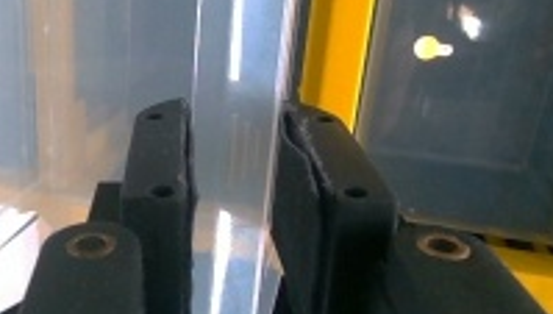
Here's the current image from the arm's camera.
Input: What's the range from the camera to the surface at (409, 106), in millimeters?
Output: approx. 195 mm
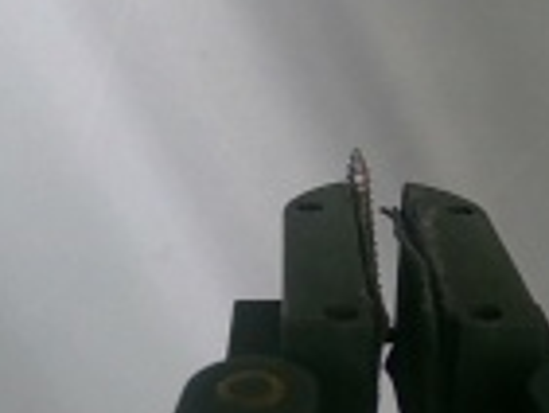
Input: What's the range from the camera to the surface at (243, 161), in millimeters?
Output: approx. 209 mm
